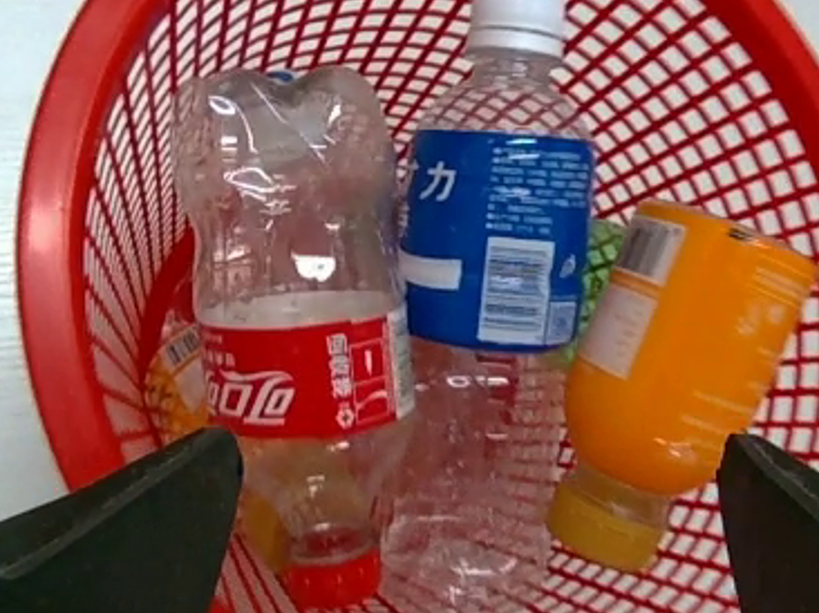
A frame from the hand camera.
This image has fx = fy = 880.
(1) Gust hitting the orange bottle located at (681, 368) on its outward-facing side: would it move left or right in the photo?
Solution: Left.
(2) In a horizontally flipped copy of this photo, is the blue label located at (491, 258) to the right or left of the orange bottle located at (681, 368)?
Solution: Right.
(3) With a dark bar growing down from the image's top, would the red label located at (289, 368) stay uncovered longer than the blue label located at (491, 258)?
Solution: Yes.
